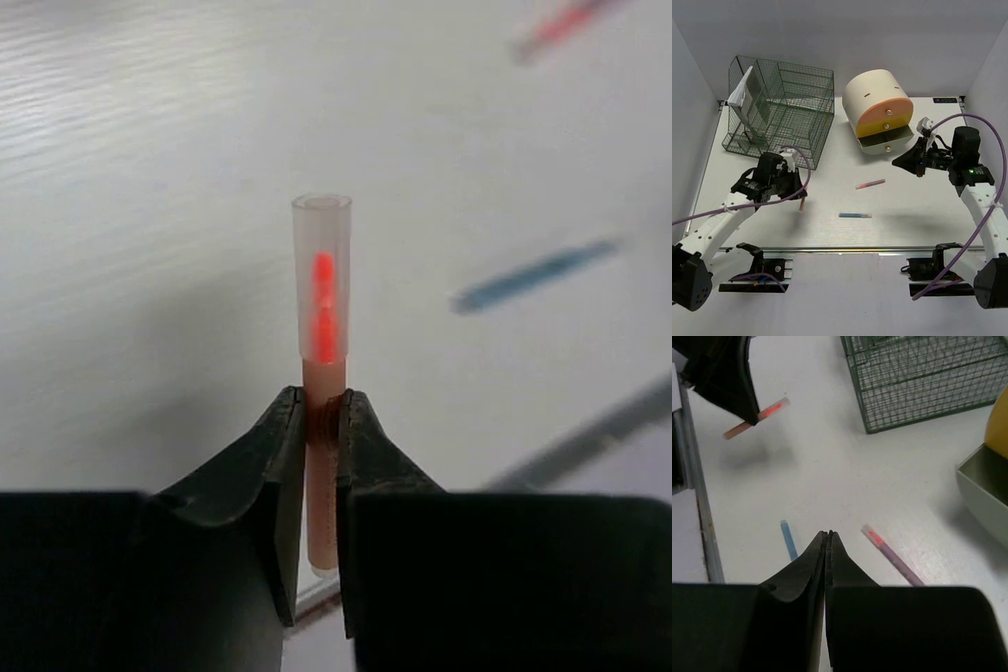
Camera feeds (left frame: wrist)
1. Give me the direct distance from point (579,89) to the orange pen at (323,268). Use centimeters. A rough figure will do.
25 cm
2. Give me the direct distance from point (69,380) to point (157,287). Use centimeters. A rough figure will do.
5 cm
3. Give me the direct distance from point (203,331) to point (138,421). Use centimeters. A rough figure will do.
5 cm
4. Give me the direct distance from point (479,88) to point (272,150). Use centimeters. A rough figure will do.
11 cm
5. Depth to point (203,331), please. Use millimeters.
239 mm
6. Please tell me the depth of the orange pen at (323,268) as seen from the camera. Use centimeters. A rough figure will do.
12 cm
